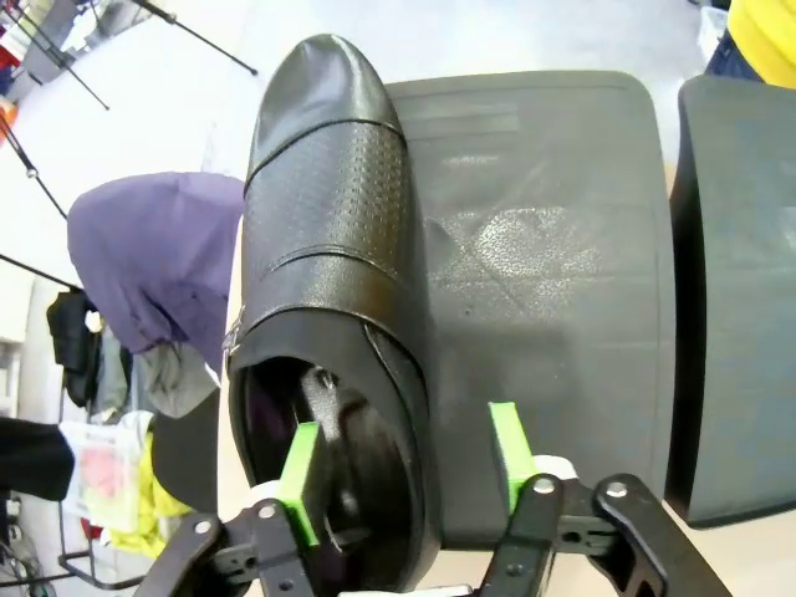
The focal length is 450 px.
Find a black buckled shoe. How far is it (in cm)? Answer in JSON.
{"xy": [330, 336], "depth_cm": 13.4}
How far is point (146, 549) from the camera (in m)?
1.109
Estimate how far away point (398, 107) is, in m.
0.222
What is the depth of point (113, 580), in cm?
127.8
